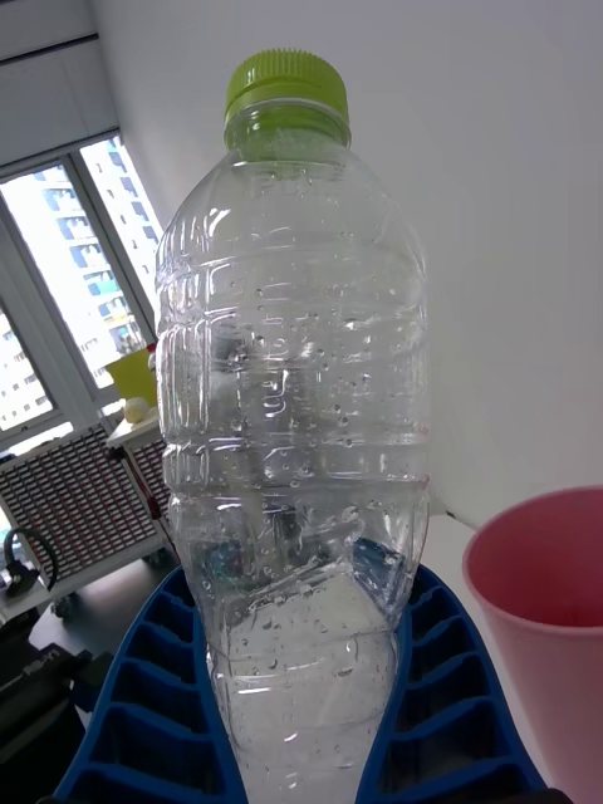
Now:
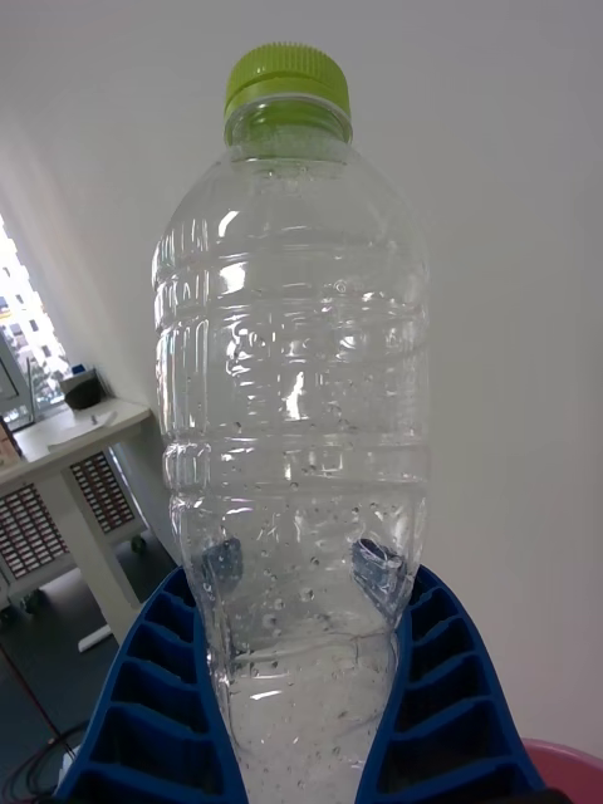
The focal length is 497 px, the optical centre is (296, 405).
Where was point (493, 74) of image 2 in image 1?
[566, 38]
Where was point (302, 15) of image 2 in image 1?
[434, 15]
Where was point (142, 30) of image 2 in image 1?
[307, 40]
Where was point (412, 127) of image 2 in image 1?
[513, 82]
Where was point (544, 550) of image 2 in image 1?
out of view
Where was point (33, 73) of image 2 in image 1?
[205, 86]
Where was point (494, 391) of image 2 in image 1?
[575, 263]
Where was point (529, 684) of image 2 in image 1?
out of view
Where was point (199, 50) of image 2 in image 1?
[353, 49]
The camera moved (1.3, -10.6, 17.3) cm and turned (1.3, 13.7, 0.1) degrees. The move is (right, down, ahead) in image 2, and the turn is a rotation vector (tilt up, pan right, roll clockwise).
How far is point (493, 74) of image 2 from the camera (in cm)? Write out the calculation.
Match in image 1: (566, 38)
Lens distortion: too large to triangulate
Estimated depth ≈ 23.7 cm
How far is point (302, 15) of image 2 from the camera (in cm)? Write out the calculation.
Match in image 1: (434, 15)
Lens distortion: too large to triangulate
Estimated depth ≈ 32.4 cm
